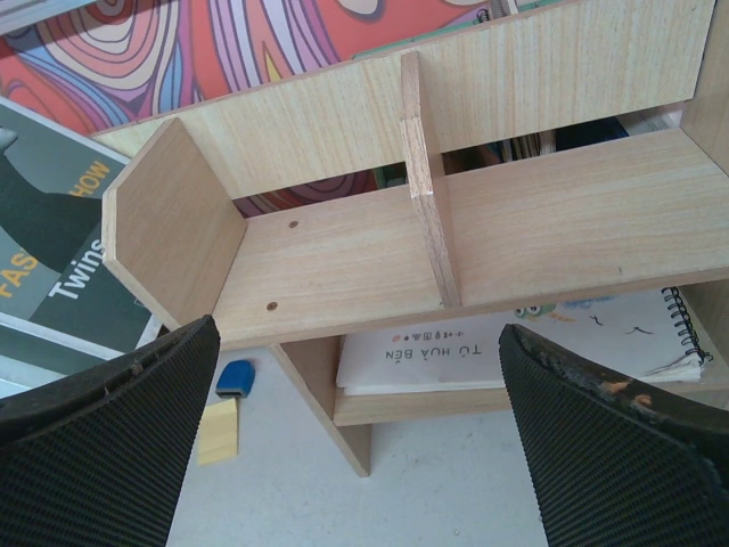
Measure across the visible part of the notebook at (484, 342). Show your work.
True size ≈ 28.4 cm
Edges: (343, 348), (695, 334)
Size in the image = sqrt((695 - 343)^2 + (348 - 334)^2) = 352 px
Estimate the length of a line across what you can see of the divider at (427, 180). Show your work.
True size ≈ 16.7 cm
Edges: (407, 53), (447, 306)
Size in the image = sqrt((447 - 407)^2 + (306 - 53)^2) = 256 px
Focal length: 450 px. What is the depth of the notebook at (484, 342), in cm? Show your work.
Distance = focal length * true size / size in the image = 450 * 28.4 / 352 = 36.3 cm
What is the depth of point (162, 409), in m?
0.110
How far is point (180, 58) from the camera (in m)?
0.613
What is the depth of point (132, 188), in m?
0.287
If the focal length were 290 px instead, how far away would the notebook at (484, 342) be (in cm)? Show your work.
Distance = focal length * true size / size in the image = 290 * 28.4 / 352 = 23.4 cm
